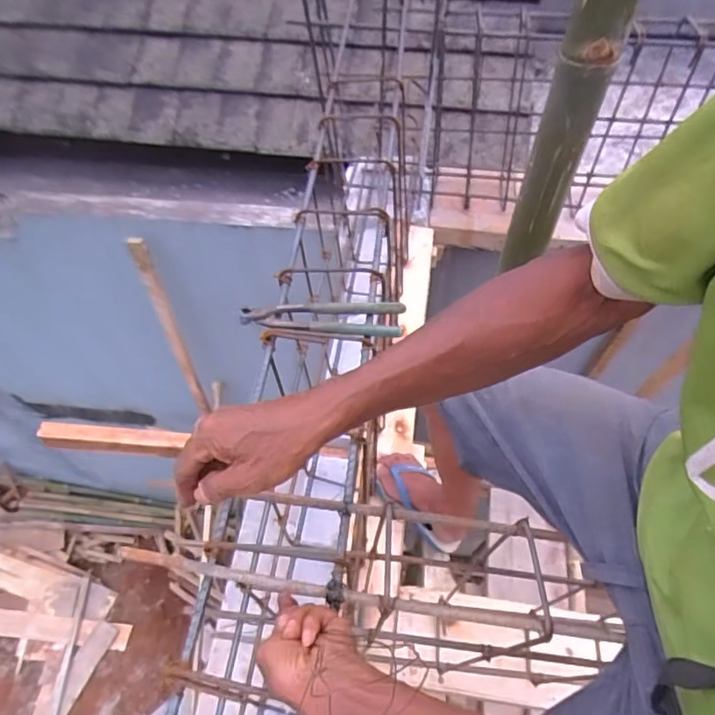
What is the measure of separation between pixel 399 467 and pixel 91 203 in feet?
5.921

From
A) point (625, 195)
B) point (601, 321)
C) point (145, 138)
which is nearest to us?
point (625, 195)

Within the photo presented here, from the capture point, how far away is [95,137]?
228.2cm

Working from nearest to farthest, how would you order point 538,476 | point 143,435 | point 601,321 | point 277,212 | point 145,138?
point 601,321
point 538,476
point 143,435
point 277,212
point 145,138

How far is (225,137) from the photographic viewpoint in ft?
7.527

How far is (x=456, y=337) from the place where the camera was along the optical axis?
37.1 centimetres

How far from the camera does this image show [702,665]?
35.7 centimetres

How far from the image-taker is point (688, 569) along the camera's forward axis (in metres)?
0.395

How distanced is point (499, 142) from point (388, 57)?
2.137 feet

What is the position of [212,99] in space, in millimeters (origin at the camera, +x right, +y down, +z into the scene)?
(-668, -1189, 2334)

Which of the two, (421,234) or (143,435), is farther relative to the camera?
(421,234)

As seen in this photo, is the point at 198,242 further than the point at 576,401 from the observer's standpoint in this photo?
Yes

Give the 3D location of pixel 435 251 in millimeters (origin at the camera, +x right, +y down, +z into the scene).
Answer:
(238, -323, 1535)

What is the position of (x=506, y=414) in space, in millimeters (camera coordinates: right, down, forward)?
(172, 65, 582)

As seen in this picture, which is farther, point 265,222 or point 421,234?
point 265,222

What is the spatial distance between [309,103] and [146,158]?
0.864 metres

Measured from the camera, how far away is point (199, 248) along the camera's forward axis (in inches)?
87.96

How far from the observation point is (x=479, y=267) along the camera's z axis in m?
1.787

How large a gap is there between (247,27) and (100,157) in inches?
36.79

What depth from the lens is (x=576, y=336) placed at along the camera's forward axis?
0.383m

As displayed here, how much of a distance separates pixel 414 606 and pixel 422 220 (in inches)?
47.23

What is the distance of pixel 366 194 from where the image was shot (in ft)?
5.015
